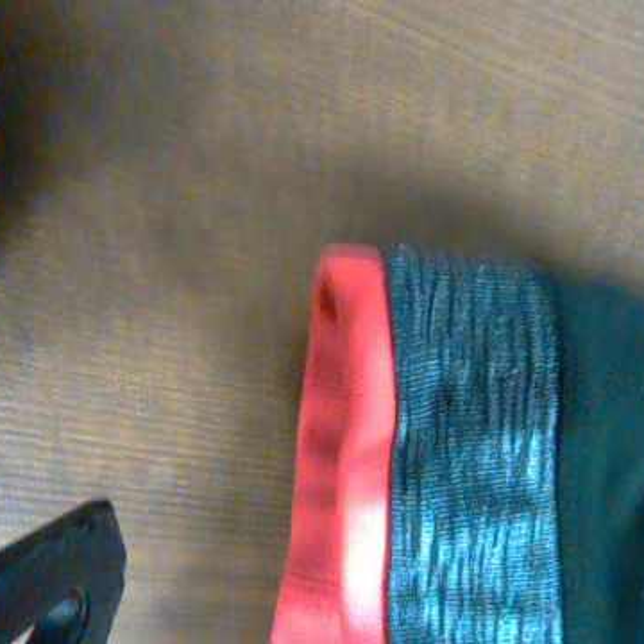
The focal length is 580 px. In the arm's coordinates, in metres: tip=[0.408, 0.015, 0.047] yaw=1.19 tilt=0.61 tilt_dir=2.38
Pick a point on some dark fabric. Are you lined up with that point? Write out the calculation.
Dark fabric: pixel (474, 573)
Spot straight below the gripper: (383, 509)
Gap right in the picture ≈ 0.020 m
Gap up in the picture ≈ -0.014 m
Picture right, in the arm's axes = (cos(yaw), sin(yaw)) = (cos(1.19), sin(1.19)) = (0.372, 0.928)
Picture up, in the arm's axes = (-sin(yaw), cos(yaw)) = (-0.928, 0.372)
Move = gap right × picture right + gap up × picture up = 0.020 × (0.372, 0.928) + (-0.014) × (-0.928, 0.372) = (0.020, 0.013) m
Target = tip + move = (0.408, 0.015) + (0.020, 0.013) = (0.428, 0.028) m
Length of the move = √(0.020² + 0.013²) = 0.024 m
Lined up (within 0.02 m)? 0.024 ≥ 0.02, so no
